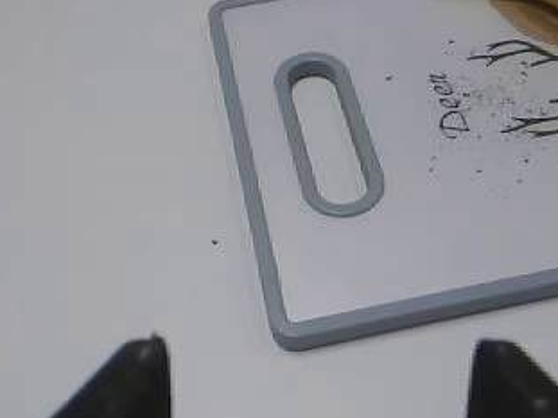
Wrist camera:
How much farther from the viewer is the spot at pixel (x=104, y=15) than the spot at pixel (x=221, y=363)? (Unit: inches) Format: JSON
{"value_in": 5}
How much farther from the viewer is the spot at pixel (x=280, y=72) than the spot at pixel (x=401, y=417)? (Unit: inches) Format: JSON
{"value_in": 4}
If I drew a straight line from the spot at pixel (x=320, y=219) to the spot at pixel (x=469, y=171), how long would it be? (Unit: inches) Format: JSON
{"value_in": 3}
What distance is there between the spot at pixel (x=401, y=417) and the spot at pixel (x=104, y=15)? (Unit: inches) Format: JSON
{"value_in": 12}
